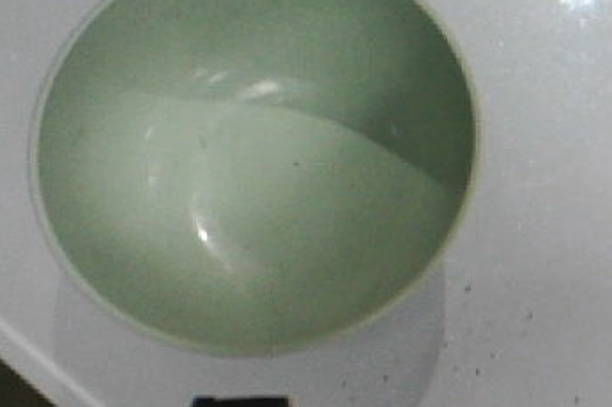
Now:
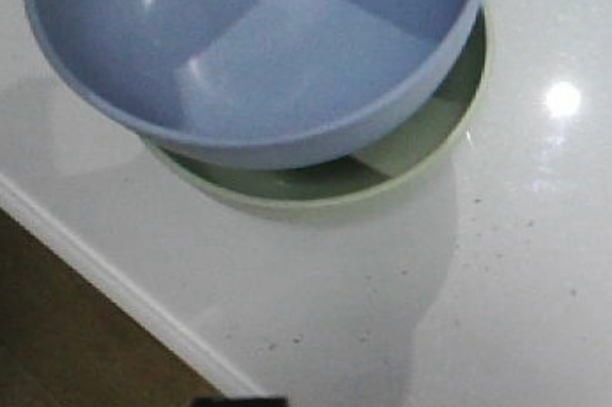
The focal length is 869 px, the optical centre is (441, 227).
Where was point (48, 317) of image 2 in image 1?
hidden
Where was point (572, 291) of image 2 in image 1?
[573, 396]
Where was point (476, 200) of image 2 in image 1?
[466, 287]
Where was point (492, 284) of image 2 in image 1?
[484, 389]
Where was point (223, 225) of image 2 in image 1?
hidden
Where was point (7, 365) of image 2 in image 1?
hidden
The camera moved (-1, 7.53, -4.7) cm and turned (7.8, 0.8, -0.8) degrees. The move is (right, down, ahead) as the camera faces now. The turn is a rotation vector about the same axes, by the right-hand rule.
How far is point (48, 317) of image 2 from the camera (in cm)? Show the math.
Same point in image 1: hidden, so can't triangulate
Estimated depth ≈ 115.0 cm
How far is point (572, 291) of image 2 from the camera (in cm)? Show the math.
Same point in image 1: (573, 396)
Lens distortion: small
With the camera's turn undone = (573, 396) rotated by (-7.8, -0.8, 0.8) degrees = (562, 524)
Shift in y = 524 - 291 = 233 px
Pixels from centre = 524 - 227 = 297 px
Depth = (focal length × move down - pixels from centre × move ahead) / shift = (869 × 7.53 - 297 × (-4.7)) / 233 = (6543.57 - (-1395.9)) / 233 = 7939.47 / 233 = 34.1 cm
